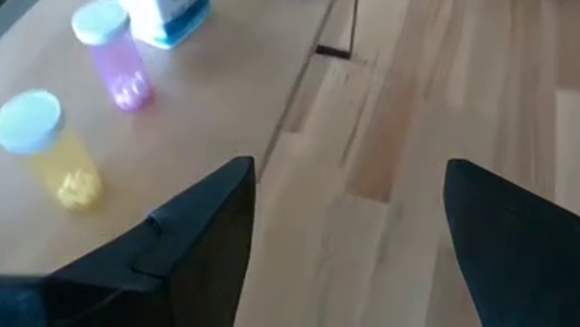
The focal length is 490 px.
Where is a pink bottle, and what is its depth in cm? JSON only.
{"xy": [98, 23], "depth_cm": 23.4}
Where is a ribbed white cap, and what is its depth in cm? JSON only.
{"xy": [29, 121], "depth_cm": 19.7}
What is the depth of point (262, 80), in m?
0.29
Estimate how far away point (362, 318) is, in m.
0.34
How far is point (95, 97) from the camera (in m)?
0.28
